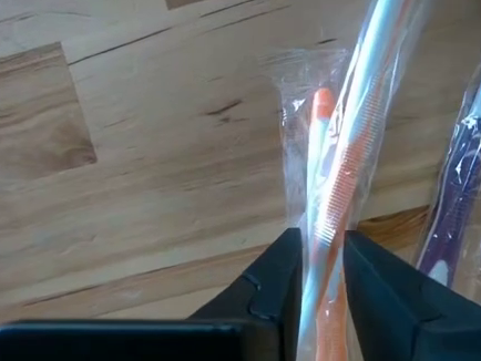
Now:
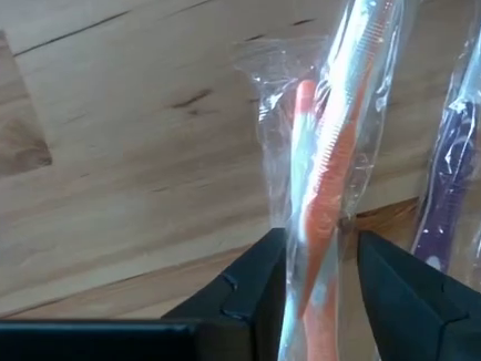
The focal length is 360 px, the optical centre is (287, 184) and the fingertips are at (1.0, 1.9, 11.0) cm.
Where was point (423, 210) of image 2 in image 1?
[434, 217]
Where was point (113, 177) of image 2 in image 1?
[149, 176]
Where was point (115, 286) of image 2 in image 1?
[147, 276]
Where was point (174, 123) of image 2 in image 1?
[206, 129]
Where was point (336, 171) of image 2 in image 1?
[352, 176]
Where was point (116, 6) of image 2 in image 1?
[160, 22]
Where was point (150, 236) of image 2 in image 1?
[179, 231]
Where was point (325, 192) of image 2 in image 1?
[341, 195]
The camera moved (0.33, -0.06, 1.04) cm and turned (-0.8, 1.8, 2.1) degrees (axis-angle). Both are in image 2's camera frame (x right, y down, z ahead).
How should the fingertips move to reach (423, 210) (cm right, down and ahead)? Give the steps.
In image 1: (434, 217)
Lens distortion: small
With the camera's turn undone = (434, 217) rotated by (0.8, -1.8, -2.1) degrees = (422, 206)
Parallax in y = 206 − 210 = -4 px, too small to triangulate
Depth by eye ≈ 11.1 cm
Right of the camera = (x − centre x) × depth ÷ focal length = (423 − 287) × 11.1 ÷ 360 = 4.2 cm
Down from the camera = (y − centre y) × depth ÷ focal length = (210 − 184) × 11.1 ÷ 360 = 0.8 cm
Offset = (right, down, depth) − fingertips = (4.2, 0.8, 11.1) − (1.0, 1.9, 11.0) = (3.2, -1.1, 0.1) cm
Between the fingers? maybe
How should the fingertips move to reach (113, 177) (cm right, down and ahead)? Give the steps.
In image 1: (149, 176)
Lens distortion: small
With the camera's turn undone = (149, 176) rotated by (0.8, -1.8, -2.1) degrees = (136, 176)
Parallax in x = 136 − 113 = 23 px
Pixels from centre = 136 − 287 = -151 px
Depth = (focal length × move right − pixels from centre × move ahead) ÷ parallax = (360 × 0.33 − (-151) × 1.04) ÷ 23 = (118.8 − (-157.04)) ÷ 23 = 275.84 ÷ 23 = 12.0 cm
Right of the camera = (x − centre x) × depth ÷ focal length = (113 − 287) × 12.0 ÷ 360 = -5.8 cm
Down from the camera = (y − centre y) × depth ÷ focal length = (177 − 184) × 12.0 ÷ 360 = -0.2 cm
Offset = (right, down, depth) − fingertips = (-5.8, -0.2, 12.0) − (1.0, 1.9, 11.0) = (-6.8, -2.1, 1.0) cm
Between the fingers? no
